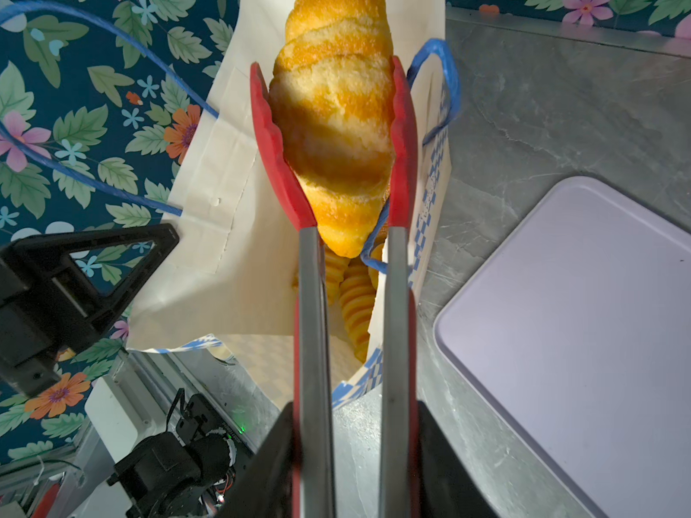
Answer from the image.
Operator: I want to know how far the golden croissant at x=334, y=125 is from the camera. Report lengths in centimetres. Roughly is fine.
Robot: about 12 cm
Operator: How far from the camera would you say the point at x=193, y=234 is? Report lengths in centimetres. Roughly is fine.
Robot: about 23 cm
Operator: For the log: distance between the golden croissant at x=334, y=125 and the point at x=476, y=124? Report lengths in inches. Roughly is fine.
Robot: about 15 in
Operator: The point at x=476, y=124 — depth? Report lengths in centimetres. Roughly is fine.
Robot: about 41 cm
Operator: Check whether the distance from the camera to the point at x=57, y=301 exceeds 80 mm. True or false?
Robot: true
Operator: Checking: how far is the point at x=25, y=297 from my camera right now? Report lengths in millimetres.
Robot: about 163 mm
